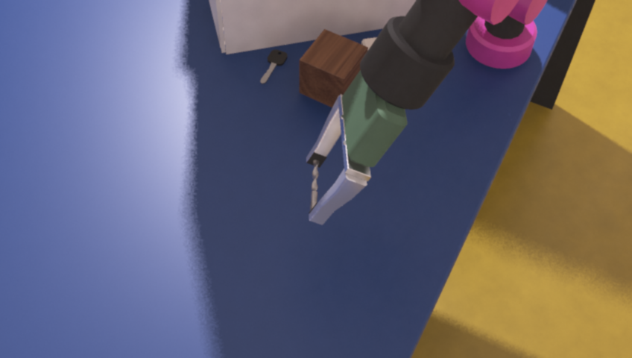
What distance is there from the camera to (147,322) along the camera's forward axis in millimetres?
751

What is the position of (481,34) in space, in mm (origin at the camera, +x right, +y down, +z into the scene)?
(188, -164, 924)

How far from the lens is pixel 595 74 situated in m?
1.871

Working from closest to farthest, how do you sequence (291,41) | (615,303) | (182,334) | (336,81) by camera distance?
(182,334)
(336,81)
(291,41)
(615,303)

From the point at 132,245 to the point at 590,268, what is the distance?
3.489ft

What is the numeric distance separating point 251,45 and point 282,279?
30.5 centimetres

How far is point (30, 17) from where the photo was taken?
3.206 ft

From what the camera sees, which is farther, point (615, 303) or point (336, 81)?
point (615, 303)

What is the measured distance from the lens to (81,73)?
0.927 m

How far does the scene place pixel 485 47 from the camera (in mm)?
920

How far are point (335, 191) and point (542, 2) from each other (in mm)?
381

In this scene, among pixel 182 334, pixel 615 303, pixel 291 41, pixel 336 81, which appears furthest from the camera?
pixel 615 303

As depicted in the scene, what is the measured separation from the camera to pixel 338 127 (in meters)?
0.738

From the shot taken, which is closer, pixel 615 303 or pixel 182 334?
pixel 182 334

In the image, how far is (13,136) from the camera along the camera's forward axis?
87.3 cm

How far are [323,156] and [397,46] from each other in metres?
0.173

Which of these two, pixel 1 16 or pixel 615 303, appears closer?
pixel 1 16

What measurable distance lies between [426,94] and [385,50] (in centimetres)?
4.9

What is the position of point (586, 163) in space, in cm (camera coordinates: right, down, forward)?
(57.6, -3.2, 172.3)

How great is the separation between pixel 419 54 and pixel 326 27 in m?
0.358

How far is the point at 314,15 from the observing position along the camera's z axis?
931 mm

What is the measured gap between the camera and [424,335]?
149.1cm

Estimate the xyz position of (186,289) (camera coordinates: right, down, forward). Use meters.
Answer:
(-0.123, 0.105, 0.771)
